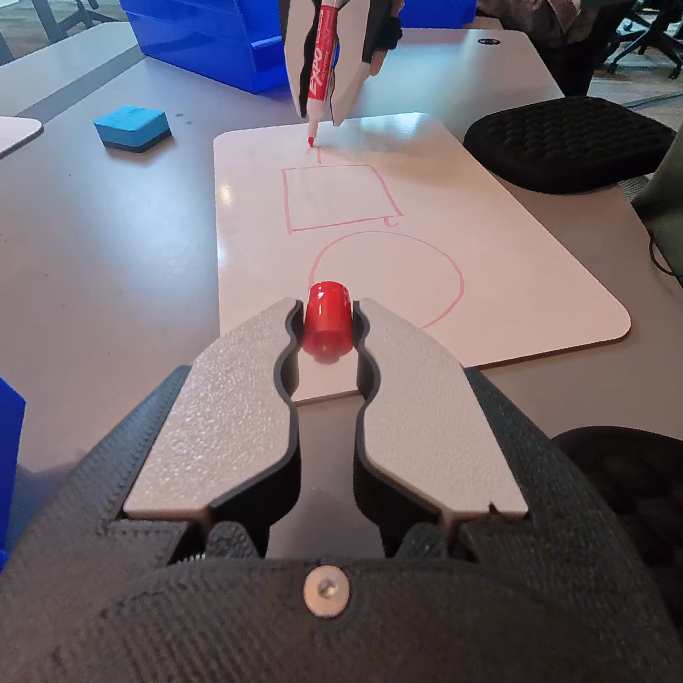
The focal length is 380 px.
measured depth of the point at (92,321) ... 0.219 m
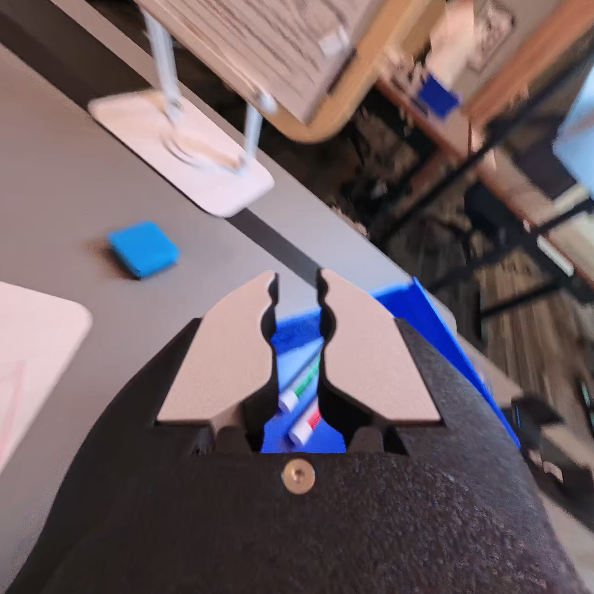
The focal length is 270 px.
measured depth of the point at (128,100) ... 0.386 m
